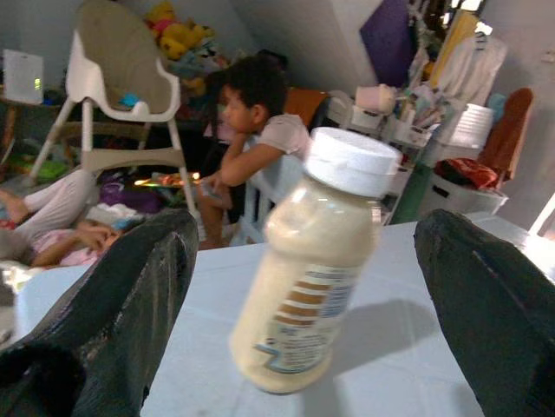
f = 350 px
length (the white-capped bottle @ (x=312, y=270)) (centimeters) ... 14
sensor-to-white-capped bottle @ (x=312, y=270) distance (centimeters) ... 16
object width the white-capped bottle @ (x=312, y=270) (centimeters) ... 5
